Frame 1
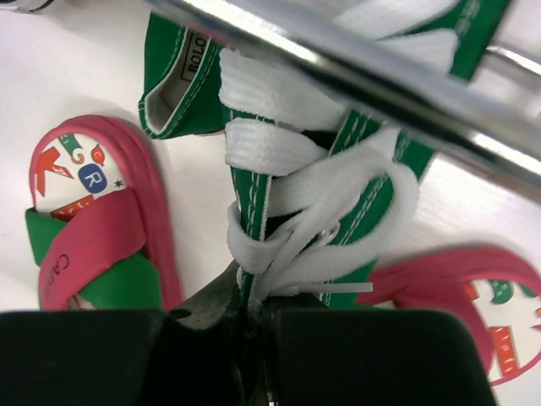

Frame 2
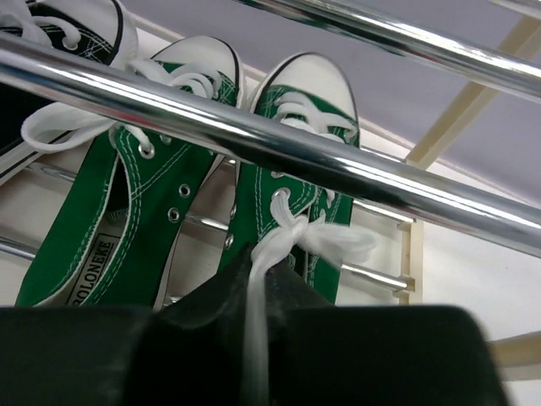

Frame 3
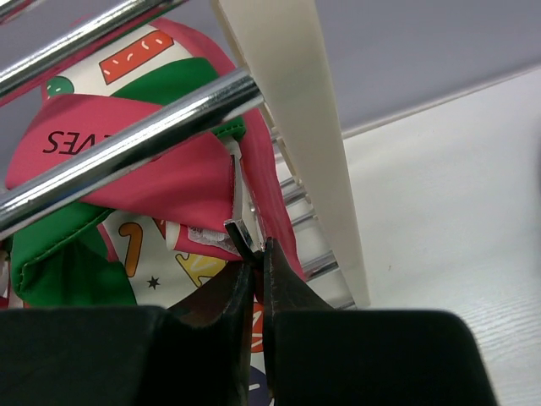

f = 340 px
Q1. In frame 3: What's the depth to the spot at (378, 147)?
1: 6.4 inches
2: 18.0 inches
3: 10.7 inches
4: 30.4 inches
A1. 2

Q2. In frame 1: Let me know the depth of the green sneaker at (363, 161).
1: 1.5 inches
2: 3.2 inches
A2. 2

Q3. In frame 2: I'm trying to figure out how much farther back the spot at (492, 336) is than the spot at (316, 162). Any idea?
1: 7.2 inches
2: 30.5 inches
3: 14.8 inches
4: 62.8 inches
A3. 1

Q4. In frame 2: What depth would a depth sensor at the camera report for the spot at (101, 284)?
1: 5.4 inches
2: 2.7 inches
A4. 1

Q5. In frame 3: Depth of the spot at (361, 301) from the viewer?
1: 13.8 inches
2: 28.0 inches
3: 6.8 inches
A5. 1

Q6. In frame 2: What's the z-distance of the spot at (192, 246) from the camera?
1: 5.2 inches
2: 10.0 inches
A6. 2

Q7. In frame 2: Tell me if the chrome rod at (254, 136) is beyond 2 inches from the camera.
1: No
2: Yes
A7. 2

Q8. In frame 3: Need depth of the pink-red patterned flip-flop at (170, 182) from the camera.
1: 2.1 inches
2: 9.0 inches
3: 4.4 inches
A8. 3

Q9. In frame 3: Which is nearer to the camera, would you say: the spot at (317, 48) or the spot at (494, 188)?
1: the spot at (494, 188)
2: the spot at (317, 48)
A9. 2

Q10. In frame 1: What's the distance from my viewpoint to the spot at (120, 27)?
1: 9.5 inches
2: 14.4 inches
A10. 1

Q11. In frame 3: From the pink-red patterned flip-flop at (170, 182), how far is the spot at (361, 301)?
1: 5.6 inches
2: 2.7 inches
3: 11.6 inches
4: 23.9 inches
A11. 3

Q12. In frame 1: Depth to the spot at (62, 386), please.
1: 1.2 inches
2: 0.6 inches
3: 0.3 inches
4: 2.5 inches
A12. 1

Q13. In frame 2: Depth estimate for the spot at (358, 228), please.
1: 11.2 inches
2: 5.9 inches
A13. 1

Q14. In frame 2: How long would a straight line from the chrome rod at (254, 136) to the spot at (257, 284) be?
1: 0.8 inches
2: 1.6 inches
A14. 2

